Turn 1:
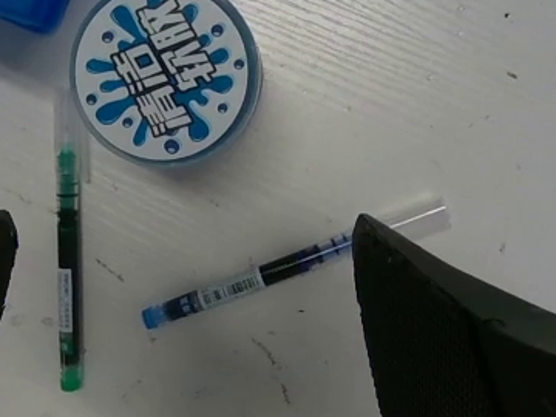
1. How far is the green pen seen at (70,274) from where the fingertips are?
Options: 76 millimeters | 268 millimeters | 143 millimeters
143 millimeters
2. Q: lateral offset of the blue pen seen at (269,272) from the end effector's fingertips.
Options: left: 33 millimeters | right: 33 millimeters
right: 33 millimeters
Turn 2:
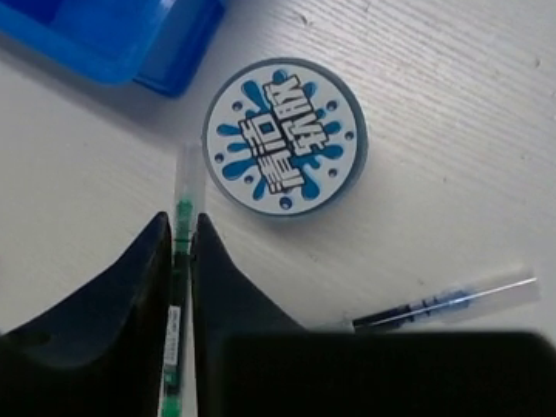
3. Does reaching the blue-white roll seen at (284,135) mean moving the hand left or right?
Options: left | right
right
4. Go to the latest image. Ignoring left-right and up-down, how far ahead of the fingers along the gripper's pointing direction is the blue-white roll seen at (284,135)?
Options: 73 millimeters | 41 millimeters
73 millimeters
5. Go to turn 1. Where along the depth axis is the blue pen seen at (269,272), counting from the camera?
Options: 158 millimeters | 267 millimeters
267 millimeters
